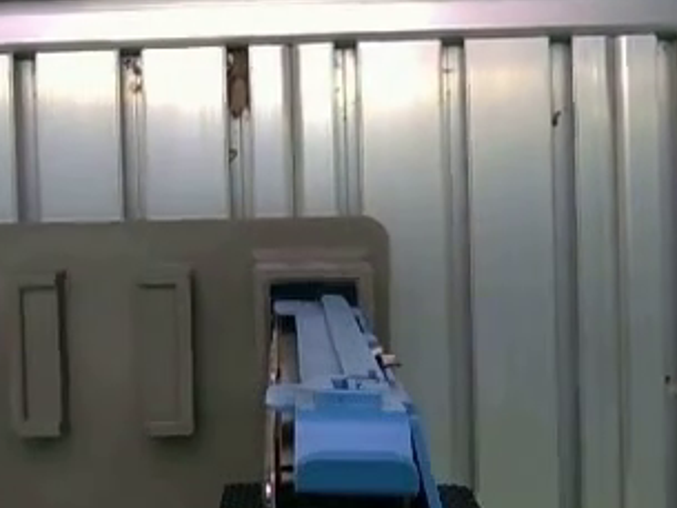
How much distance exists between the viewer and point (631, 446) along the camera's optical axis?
0.341m

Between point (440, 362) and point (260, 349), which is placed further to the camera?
point (440, 362)

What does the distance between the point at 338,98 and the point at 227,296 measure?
84 millimetres

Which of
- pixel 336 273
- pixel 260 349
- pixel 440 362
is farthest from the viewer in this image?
pixel 440 362

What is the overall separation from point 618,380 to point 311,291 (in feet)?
0.420

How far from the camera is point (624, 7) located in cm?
32.6

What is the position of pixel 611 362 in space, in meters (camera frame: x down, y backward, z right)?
(0.040, -0.338, 0.101)

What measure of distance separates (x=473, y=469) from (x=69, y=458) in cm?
14.9

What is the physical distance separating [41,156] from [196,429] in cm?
11.6

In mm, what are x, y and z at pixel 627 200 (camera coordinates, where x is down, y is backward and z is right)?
(-20, -334, 107)

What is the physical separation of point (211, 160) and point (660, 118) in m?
0.168

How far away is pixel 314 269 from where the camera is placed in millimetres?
292

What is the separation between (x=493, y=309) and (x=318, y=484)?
214mm

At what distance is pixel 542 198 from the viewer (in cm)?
33.2

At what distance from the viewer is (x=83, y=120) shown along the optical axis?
32.0 centimetres

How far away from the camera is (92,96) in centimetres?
32.0

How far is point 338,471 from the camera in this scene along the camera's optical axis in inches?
5.06

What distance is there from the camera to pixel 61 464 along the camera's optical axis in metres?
0.322

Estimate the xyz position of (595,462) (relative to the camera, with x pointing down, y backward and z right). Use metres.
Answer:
(0.077, -0.341, 0.096)

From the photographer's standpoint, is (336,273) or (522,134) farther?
(522,134)

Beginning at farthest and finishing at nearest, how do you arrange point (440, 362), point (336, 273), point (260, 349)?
1. point (440, 362)
2. point (260, 349)
3. point (336, 273)

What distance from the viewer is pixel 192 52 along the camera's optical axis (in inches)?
12.62

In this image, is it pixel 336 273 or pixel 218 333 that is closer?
pixel 336 273
